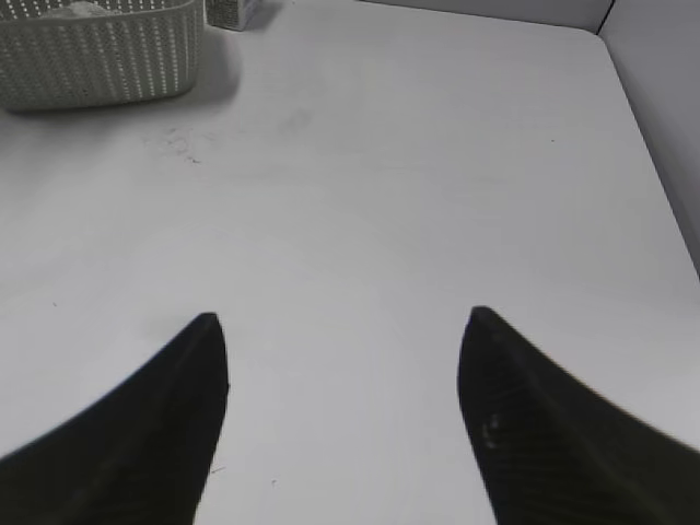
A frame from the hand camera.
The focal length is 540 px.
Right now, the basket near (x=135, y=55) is 0.395 m from the gripper tips.
